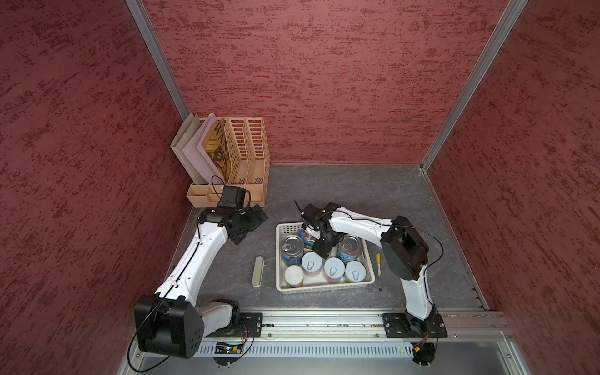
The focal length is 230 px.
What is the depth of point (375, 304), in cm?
80.2
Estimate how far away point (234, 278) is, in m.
0.853
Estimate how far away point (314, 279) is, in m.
0.848
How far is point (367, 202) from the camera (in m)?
1.086
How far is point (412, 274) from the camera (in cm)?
51.2
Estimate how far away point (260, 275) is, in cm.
83.7
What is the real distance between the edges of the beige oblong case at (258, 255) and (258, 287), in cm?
11.2
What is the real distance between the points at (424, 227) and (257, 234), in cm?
73.2
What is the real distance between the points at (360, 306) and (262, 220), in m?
0.459
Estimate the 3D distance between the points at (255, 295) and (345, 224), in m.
0.455
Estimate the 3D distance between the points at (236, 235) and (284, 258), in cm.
19.2
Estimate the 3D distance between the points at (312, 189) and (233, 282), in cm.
54.2
